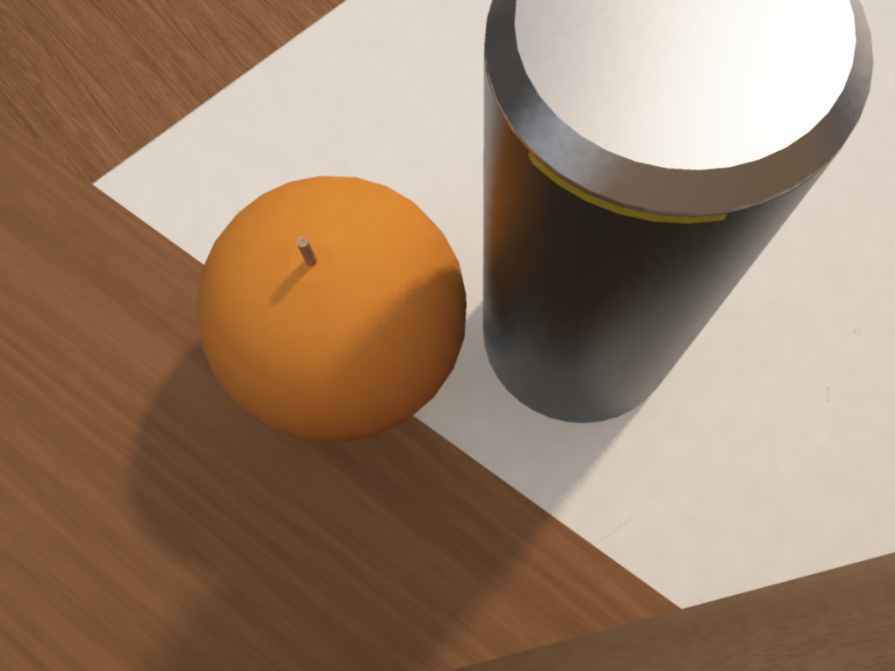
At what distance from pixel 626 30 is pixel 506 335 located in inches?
3.52

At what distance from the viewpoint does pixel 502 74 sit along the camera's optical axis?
11.6 centimetres

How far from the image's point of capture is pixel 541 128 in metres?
0.112

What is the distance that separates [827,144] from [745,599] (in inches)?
4.43

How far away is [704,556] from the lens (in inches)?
8.70

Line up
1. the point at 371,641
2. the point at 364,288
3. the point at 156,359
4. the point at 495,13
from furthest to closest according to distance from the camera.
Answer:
the point at 156,359 → the point at 371,641 → the point at 364,288 → the point at 495,13

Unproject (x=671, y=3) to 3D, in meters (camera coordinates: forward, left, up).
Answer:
(0.115, -0.030, 0.045)

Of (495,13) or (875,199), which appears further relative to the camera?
(875,199)

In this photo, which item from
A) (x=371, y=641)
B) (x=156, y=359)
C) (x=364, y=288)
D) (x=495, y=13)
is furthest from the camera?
(x=156, y=359)

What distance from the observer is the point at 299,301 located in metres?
0.182

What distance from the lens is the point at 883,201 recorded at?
25.1cm

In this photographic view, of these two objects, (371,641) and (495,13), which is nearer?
(495,13)

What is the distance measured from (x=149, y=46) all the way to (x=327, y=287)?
3.105 feet

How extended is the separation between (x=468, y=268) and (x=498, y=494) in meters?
0.066

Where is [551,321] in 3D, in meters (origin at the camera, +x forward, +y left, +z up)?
(0.162, -0.020, 0.003)

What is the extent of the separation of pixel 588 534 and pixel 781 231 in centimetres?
10.5

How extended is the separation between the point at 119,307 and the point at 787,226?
7.74 inches

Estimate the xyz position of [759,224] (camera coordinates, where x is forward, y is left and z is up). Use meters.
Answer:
(0.119, -0.043, 0.015)

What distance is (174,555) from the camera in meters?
0.226

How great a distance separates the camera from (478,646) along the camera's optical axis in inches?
8.50

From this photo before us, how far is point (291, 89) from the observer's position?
27.0 cm

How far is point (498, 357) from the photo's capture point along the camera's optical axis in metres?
0.216
